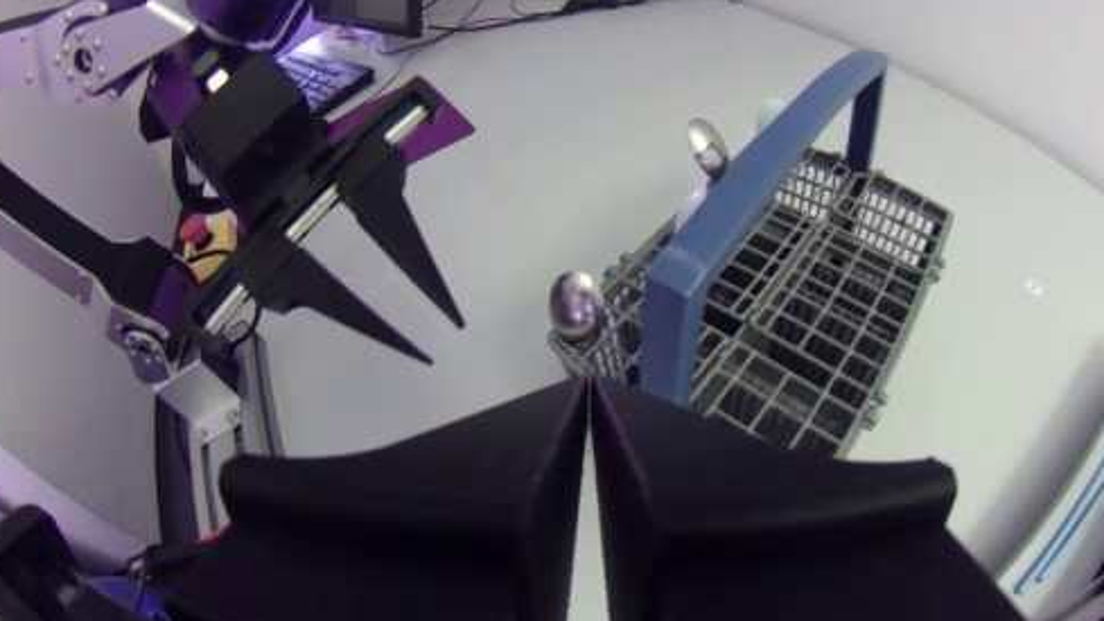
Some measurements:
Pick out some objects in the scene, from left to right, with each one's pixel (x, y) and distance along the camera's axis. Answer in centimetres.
black keyboard: [326, 82]; 81.7 cm
metal spoon: [707, 147]; 30.2 cm

